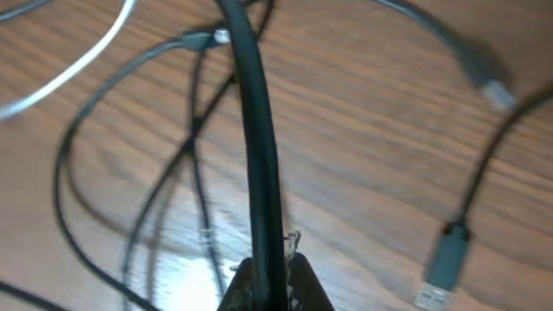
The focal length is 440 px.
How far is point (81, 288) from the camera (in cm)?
27.7
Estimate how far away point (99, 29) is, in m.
0.269
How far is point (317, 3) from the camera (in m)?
0.233
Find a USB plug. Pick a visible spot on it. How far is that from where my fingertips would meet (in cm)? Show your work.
Where the fingertips would meet: at (264, 301), depth ≈ 9.5 cm
USB plug: at (441, 275), depth ≈ 21.6 cm
Ahead = object depth - fingertip depth = 21.6 - 9.5 = 12.1 cm
Right of the fingertips ≈ 8.7 cm
Down from the fingertips ≈ 3.2 cm
Straight-line distance = √(ahead² + right² + down²) = √(12.1² + 8.7² + 3.2²) = 15.2 cm
